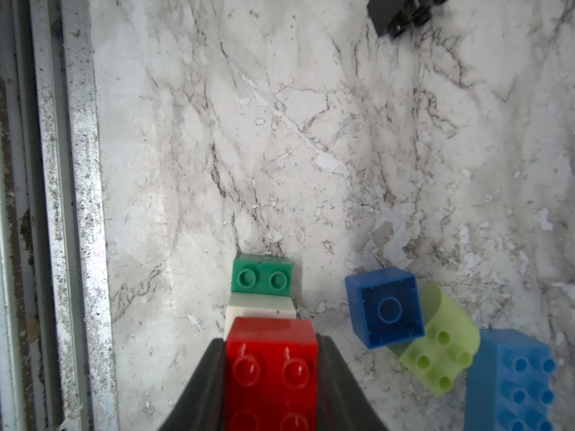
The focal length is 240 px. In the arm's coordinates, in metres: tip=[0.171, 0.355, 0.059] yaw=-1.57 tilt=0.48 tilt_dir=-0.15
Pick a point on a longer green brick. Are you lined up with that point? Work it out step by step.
Longer green brick: pixel (261, 273)
Spot straight below the gripper: (265, 354)
Error right in the picture ≈ 0.000 m
Error up in the picture ≈ 0.023 m
Picture right, in the arm's axes = (cos(yaw), sin(yaw)) = (cos(-1.57), sin(-1.57)) = (0.001, -1.000)
Picture up, in the arm's axes = (-sin(yaw), cos(yaw)) = (1.000, 0.001)
Move = error right * picture right + error up * picture up = 0.000 * (0.001, -1.000) + 0.023 * (1.000, 0.001) = (0.023, 0.000) m
New position = tip + move = (0.171, 0.355) + (0.023, 0.000) = (0.194, 0.355) m
Distance to move = sqrt(0.023^2 + 0.000^2) = 0.023 m
Lined up (within 0.02 m)? 0.023 >= 0.02, so no
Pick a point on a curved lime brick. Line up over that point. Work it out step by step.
Curved lime brick: pixel (438, 355)
Spot straight below the gripper: (265, 354)
Error right in the picture ≈ 0.097 m
Error up in the picture ≈ -0.019 m
Picture right, in the arm's axes = (cos(yaw), sin(yaw)) = (cos(-1.57), sin(-1.57)) = (0.001, -1.000)
Picture up, in the arm's axes = (-sin(yaw), cos(yaw)) = (1.000, 0.001)
Move = error right * picture right + error up * picture up = 0.097 * (0.001, -1.000) + (-0.019) * (1.000, 0.001) = (-0.019, -0.097) m
New position = tip + move = (0.171, 0.355) + (-0.019, -0.097) = (0.152, 0.258) m
Distance to move = sqrt((-0.019)^2 + (-0.097)^2) = 0.099 m
Lined up to begin with (within 0.02 m)? 0.099 >= 0.02, so no
